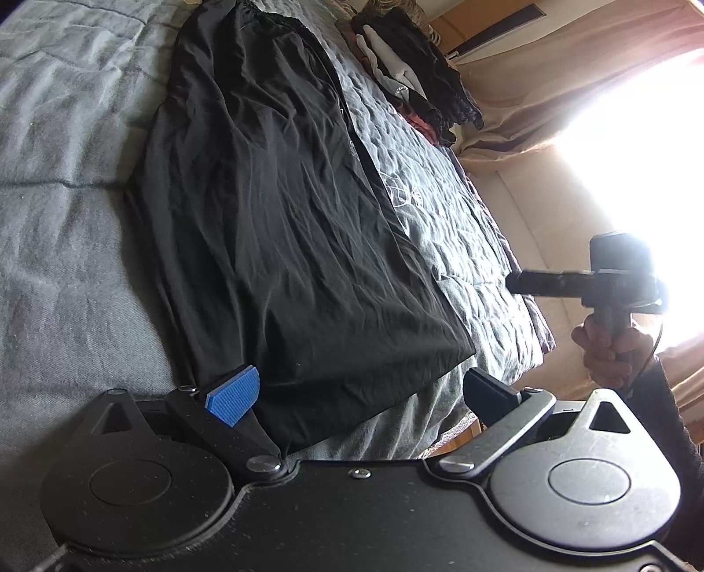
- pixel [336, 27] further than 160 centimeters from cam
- No.
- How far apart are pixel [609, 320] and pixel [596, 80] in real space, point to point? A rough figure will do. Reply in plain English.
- roughly 156 centimeters
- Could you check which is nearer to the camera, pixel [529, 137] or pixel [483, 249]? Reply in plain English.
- That's pixel [483, 249].
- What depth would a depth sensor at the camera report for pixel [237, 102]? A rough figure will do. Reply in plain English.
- The depth is 20 centimeters.
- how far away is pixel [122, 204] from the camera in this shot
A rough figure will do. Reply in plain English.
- Roughly 12 centimeters from the viewpoint.
